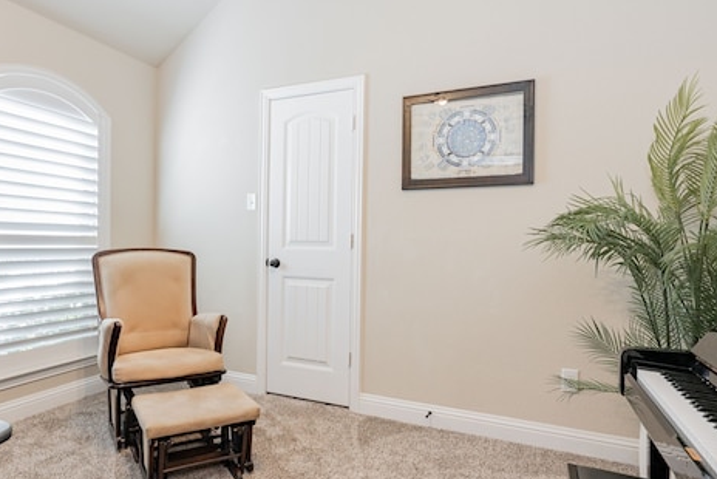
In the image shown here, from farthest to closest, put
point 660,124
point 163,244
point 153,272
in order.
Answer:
point 163,244 → point 153,272 → point 660,124

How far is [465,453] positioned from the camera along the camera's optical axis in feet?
7.72

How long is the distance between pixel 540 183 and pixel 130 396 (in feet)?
7.93

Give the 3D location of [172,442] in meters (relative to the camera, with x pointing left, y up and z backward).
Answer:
(0.94, -1.02, -2.13)

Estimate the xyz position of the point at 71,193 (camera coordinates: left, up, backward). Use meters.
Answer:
(1.90, 0.30, -2.76)

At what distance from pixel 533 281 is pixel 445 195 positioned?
666 mm

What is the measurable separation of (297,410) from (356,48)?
2.32 meters

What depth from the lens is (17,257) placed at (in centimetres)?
243

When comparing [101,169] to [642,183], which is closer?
[642,183]

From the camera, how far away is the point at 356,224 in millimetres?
2861

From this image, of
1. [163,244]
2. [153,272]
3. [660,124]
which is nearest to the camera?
[660,124]

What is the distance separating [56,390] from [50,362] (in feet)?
0.67

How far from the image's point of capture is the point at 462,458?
2.30 meters

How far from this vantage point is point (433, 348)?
2.69 metres

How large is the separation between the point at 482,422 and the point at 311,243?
4.85ft

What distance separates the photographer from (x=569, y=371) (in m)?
2.45

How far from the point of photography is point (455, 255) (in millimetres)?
2659

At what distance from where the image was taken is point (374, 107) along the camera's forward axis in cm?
283

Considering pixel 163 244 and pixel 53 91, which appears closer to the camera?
pixel 53 91

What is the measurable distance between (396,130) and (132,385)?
2061 millimetres

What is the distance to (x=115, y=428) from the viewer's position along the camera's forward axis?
218 centimetres

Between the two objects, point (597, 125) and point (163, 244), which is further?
point (163, 244)

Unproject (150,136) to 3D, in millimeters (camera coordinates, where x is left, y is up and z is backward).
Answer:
(1677, 823, -3435)
